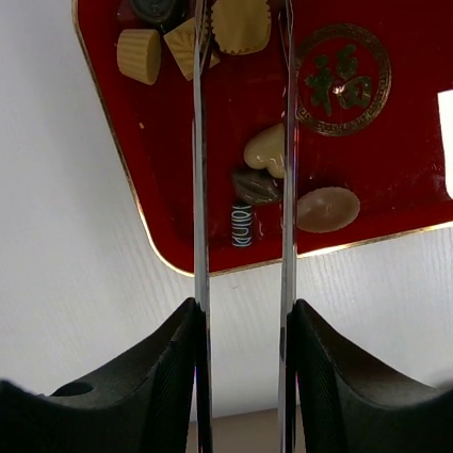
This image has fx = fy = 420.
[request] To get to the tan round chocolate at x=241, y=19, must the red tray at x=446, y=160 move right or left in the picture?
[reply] left
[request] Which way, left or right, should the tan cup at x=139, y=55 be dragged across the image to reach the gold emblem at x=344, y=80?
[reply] right
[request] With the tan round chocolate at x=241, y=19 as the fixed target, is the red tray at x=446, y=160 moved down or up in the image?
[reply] up
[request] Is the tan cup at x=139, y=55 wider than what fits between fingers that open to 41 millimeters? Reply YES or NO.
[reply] NO
